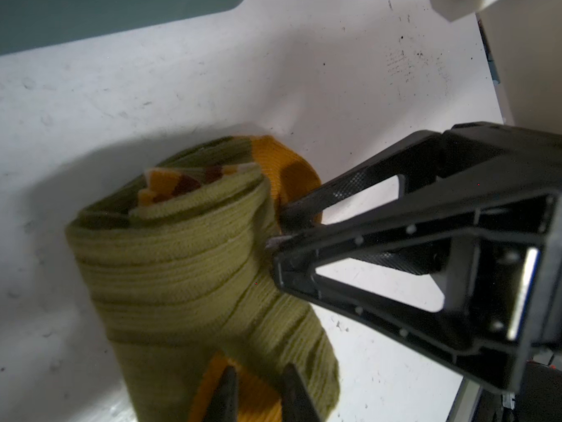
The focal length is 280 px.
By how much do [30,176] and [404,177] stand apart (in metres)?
0.151

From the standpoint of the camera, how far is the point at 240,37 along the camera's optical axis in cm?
15.4

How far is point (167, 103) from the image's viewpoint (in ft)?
0.411

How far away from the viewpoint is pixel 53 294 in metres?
0.094

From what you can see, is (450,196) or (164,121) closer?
(450,196)

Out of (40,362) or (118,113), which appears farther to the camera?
(118,113)

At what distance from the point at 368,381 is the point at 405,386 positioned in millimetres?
50

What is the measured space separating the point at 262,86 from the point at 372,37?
13.5 centimetres

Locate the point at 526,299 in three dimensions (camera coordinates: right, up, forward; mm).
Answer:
(64, -22, 79)

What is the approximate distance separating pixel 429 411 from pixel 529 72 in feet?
0.846

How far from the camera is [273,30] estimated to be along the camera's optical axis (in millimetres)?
171

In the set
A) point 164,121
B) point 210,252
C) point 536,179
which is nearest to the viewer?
point 536,179

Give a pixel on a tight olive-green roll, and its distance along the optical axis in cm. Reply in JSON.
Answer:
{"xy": [181, 276], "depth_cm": 8.9}

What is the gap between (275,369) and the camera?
0.326 ft

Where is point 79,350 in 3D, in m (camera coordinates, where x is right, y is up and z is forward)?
(-0.076, -0.049, 0.098)

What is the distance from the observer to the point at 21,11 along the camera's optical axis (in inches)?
3.00

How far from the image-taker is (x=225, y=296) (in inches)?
3.80

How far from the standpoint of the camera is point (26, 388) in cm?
8.7
